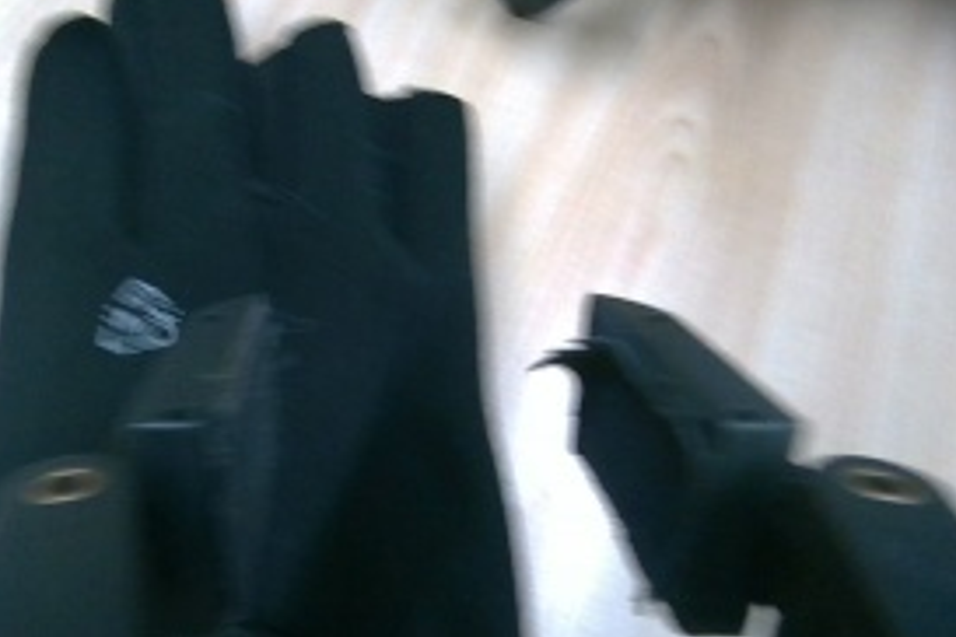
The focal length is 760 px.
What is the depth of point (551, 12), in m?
0.229
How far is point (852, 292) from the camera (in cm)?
20.6
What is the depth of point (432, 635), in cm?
14.6
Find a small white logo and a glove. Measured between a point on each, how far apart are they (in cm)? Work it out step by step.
Small white logo: at (141, 316), depth ≈ 16.5 cm
Glove: at (229, 180), depth ≈ 17.8 cm
Difference in the image plane ≈ 3.7 cm
Depth difference = 17.8 − 16.5 = 1.3 cm
Distance = √(difference in the image plane² + depth difference²) = √(3.7² + 1.3²) = 3.9 cm
